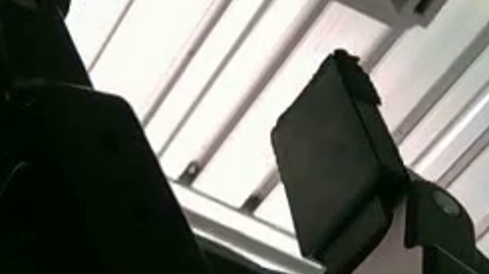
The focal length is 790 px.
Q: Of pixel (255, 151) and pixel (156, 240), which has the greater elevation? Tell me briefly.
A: Of pixel (255, 151) and pixel (156, 240), pixel (156, 240) is higher.
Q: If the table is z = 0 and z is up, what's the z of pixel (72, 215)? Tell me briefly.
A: Measured up from the table, pixel (72, 215) is at 27.8 cm.
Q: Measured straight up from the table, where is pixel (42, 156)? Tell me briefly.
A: Relative to the table, the height of pixel (42, 156) is 26.9 cm.
